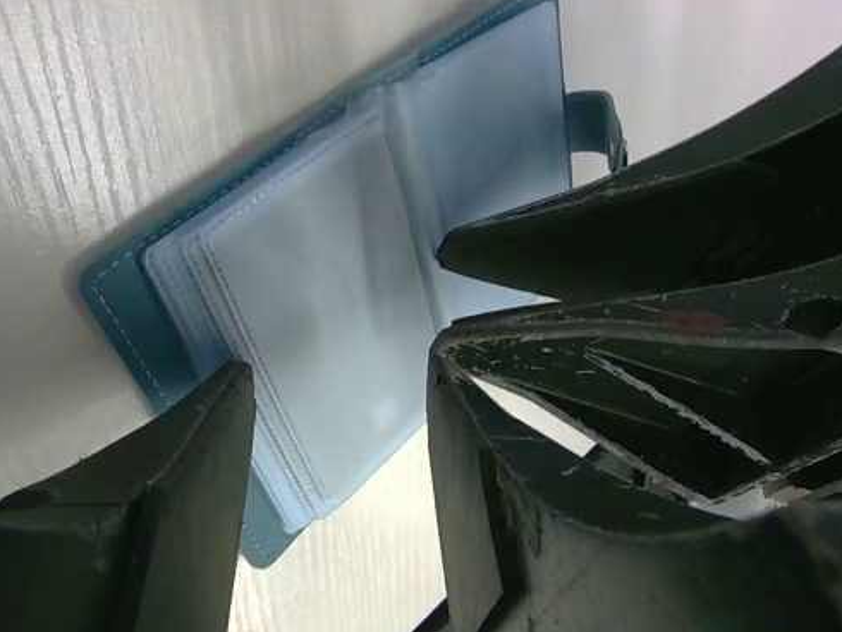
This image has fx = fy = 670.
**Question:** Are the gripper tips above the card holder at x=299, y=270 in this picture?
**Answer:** no

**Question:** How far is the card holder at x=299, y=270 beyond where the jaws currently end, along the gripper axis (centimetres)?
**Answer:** 2.1 cm

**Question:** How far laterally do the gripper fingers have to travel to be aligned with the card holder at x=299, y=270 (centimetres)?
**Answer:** left 0.9 cm

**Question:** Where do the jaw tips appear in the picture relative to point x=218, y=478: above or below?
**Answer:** above

